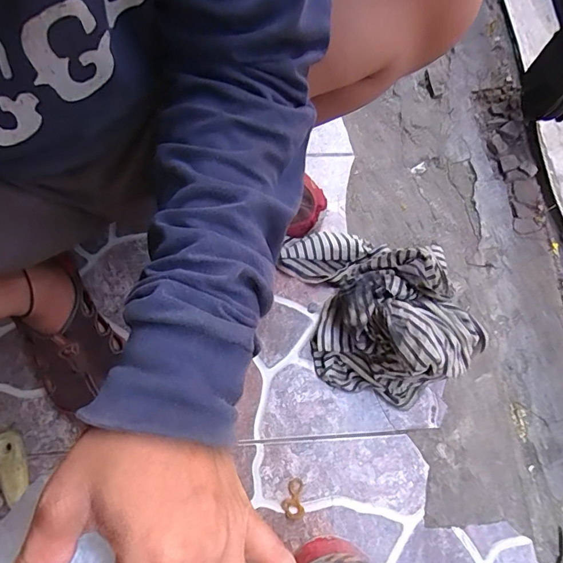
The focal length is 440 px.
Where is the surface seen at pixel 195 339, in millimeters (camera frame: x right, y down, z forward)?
(-41, 28, 208)

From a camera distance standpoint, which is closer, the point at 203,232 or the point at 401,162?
the point at 203,232

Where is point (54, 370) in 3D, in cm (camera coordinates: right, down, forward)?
(-25.9, 10.1, 49.8)

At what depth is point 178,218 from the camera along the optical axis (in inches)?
9.17

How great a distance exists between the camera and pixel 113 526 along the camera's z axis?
0.174 meters

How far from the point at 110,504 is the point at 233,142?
7.36 inches

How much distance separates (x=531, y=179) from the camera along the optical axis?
692 mm

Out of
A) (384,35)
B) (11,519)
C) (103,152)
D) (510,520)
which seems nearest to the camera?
(11,519)

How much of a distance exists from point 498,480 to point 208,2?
1.860 feet

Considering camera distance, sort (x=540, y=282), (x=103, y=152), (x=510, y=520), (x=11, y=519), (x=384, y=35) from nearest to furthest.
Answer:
(x=11, y=519), (x=384, y=35), (x=103, y=152), (x=510, y=520), (x=540, y=282)

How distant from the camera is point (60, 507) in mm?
181

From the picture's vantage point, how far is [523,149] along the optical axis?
71.8 centimetres

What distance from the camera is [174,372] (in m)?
0.202

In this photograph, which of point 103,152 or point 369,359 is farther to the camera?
point 369,359

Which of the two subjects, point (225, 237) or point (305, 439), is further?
point (305, 439)

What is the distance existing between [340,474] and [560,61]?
669 mm

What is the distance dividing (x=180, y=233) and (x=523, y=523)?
0.535 meters

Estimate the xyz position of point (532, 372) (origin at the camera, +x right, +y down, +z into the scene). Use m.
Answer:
(0.344, 0.125, 0.600)

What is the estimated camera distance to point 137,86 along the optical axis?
0.281 m

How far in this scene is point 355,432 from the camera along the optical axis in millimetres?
523

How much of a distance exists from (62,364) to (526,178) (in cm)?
71.3

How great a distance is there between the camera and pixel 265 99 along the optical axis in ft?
0.827

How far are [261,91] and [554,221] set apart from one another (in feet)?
1.974
